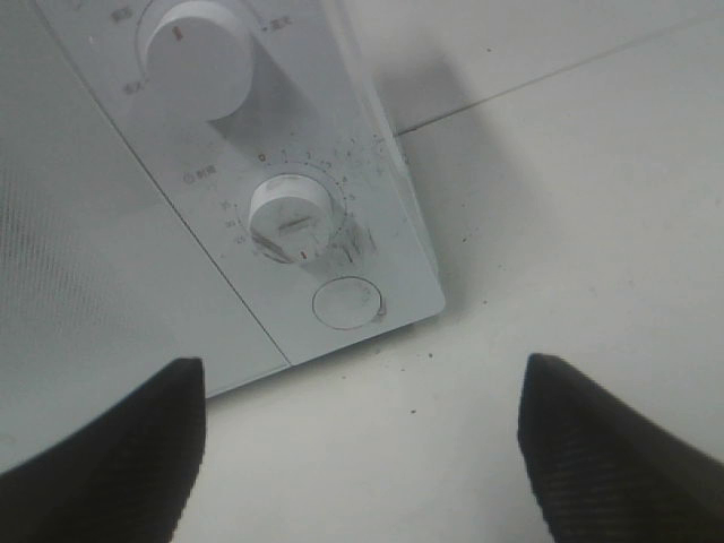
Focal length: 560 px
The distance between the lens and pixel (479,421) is 264 mm.
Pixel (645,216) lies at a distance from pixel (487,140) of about 161 mm.
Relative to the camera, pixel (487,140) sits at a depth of 461 mm.
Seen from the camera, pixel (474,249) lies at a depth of 361 mm.
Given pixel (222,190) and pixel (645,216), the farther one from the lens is pixel (645,216).
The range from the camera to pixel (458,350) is 302 mm.
